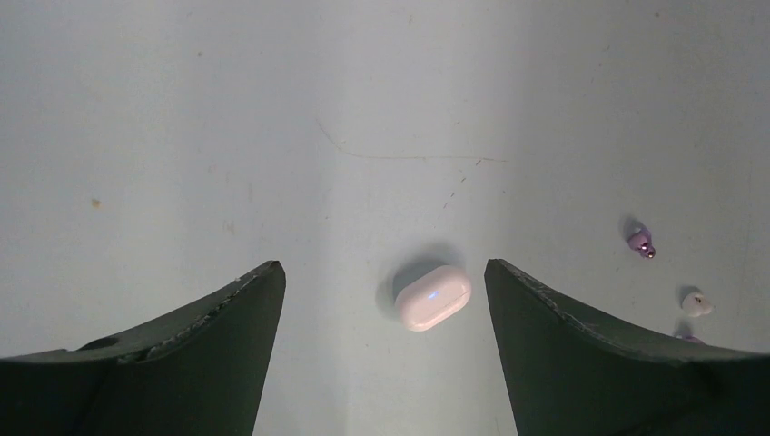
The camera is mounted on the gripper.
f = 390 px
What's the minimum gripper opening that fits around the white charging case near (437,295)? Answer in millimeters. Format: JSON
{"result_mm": 39}
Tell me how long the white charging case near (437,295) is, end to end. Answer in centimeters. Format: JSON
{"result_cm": 6.4}
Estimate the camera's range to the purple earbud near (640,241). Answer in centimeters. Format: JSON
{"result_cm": 35.8}
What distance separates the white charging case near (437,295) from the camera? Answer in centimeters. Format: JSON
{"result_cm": 31.3}
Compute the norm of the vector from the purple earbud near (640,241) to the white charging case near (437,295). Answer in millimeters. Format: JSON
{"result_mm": 203}
